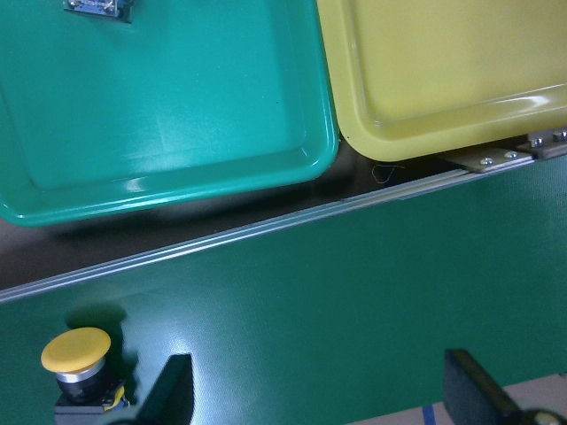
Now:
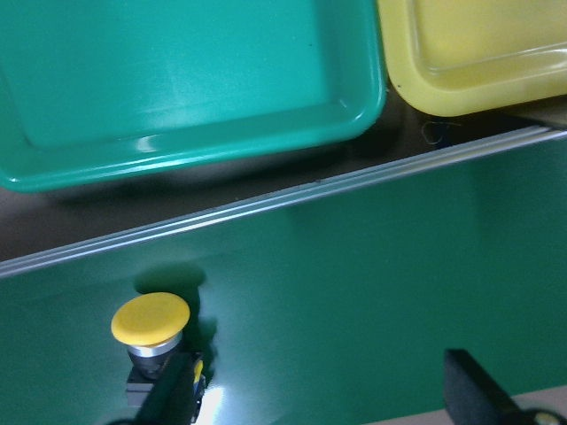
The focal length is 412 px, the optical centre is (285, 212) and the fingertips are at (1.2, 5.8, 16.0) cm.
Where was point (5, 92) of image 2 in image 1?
[14, 140]
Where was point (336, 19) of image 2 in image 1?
[297, 81]
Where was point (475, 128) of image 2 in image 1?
[414, 171]
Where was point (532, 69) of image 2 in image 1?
[456, 123]
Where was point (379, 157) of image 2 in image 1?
[338, 193]
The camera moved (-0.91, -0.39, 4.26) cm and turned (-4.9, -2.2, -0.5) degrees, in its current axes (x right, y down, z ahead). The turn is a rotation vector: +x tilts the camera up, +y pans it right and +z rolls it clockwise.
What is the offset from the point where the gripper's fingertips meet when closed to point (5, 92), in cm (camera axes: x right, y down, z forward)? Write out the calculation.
In image 1: (14, 140)
Lens distortion: small
Without the rotation = (14, 140) rotated by (4.9, 2.2, 0.5) degrees = (32, 103)
Disparity in x = 32 - 5 = 27 px
Pixels from centre = 32 - 285 = -253 px
Depth = (focal length × move right - pixels from centre × move ahead) / disparity = (412 × (-0.91) - (-253) × 4.26) / 27 = (-374.92 - (-1077.78)) / 27 = 702.86 / 27 = 26.0 cm
Right of the camera = (x - centre x) × depth / focal length = (5 - 285) × 26.0 / 412 = -17.7 cm
Down from the camera = (y - centre y) × depth / focal length = (92 - 212) × 26.0 / 412 = -7.6 cm
Offset = (right, down, depth) - fingertips = (-17.7, -7.6, 26.0) - (1.2, 5.8, 16.0) = (-18.9, -13.4, 10.0) cm
Is that point where the fingertips would close? no
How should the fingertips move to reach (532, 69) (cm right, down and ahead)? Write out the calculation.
In image 1: (456, 123)
Lens distortion: small
Without the rotation = (456, 123) rotated by (4.9, 2.2, 0.5) degrees = (480, 85)
Disparity in x = 480 - 532 = -52 px
Pixels from centre = 480 - 285 = 195 px
Depth = (focal length × move right - pixels from centre × move ahead) / disparity = (412 × (-0.91) - 195 × 4.26) / (-52) = (-374.92 - 830.7) / (-52) = -1205.62 / (-52) = 23.2 cm
Right of the camera = (x - centre x) × depth / focal length = (532 - 285) × 23.2 / 412 = 13.9 cm
Down from the camera = (y - centre y) × depth / focal length = (69 - 212) × 23.2 / 412 = -8.1 cm
Offset = (right, down, depth) - fingertips = (13.9, -8.1, 23.2) - (1.2, 5.8, 16.0) = (12.7, -13.9, 7.2) cm
Is that point where the fingertips would close? no
